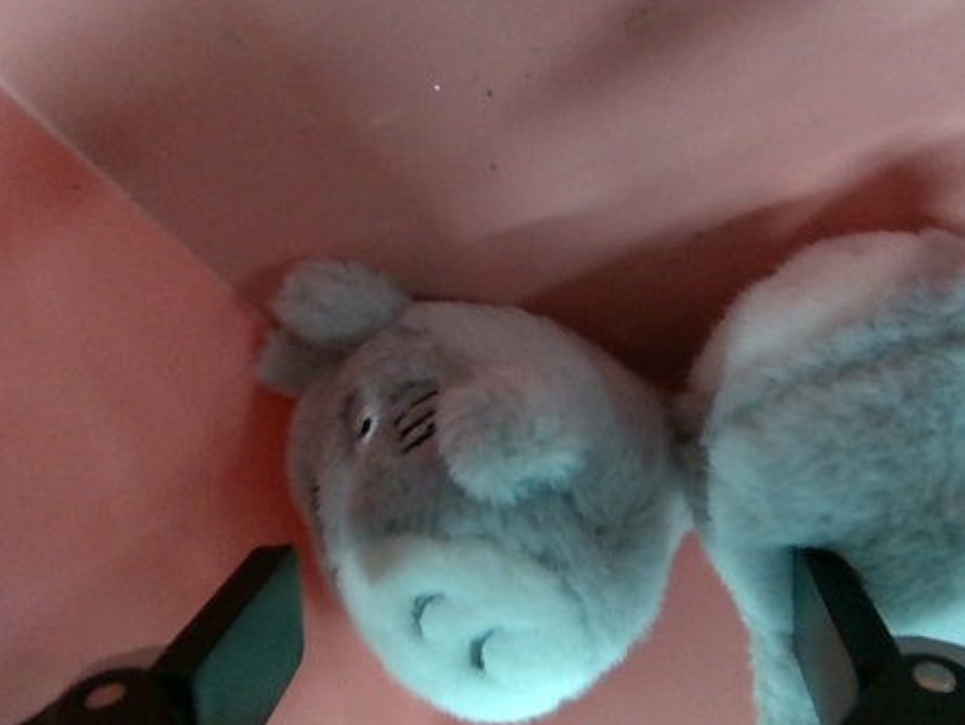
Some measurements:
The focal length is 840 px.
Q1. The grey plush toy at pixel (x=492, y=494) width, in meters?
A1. 0.080

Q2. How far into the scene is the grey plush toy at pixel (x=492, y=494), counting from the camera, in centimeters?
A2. 14.1

